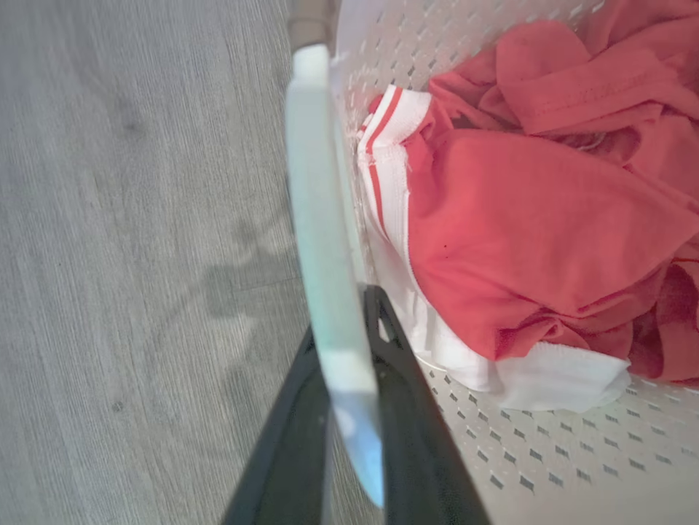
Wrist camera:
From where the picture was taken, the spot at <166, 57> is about 32 cm away.
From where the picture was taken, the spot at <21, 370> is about 33 cm away.
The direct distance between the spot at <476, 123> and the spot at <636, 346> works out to 16 cm.
